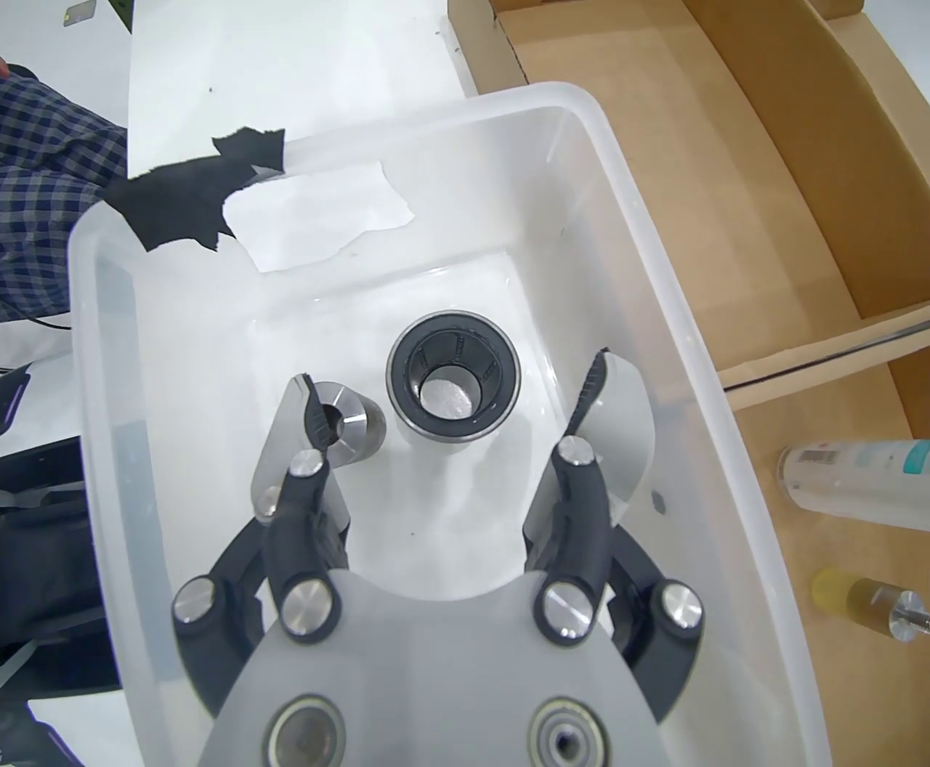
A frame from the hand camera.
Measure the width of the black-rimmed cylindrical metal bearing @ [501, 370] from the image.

51 mm

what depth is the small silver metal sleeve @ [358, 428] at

146 mm

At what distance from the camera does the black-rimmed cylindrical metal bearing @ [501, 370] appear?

132 mm

